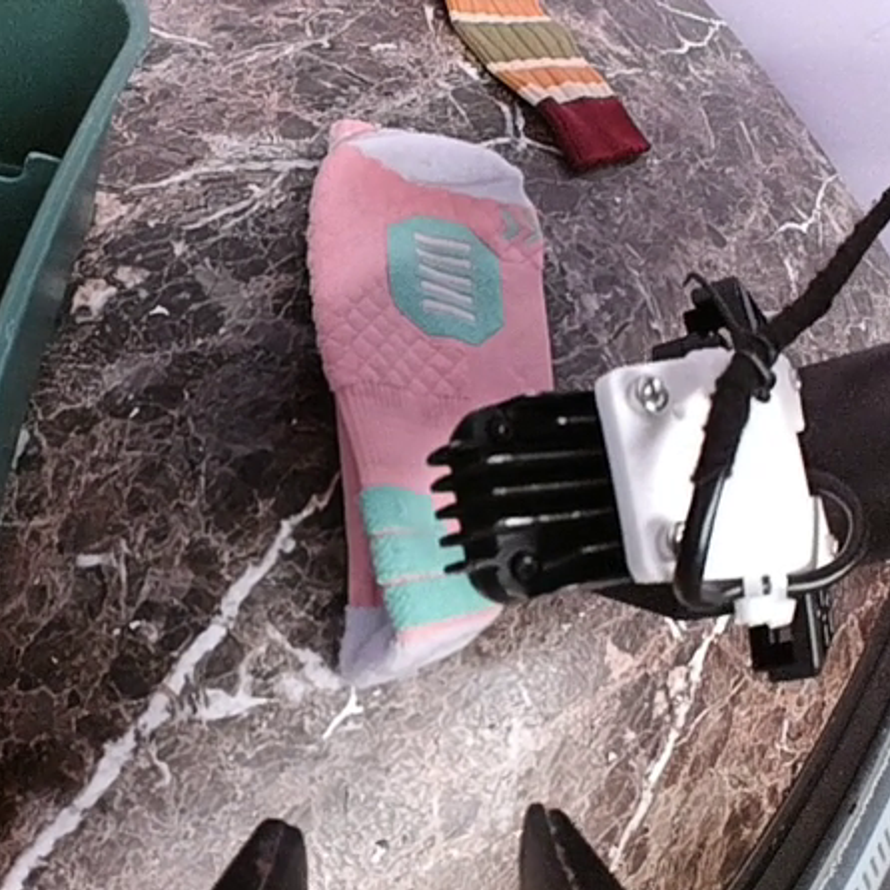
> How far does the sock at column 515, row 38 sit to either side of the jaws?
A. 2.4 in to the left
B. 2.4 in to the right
B
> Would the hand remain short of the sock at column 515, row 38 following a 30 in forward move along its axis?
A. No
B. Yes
A
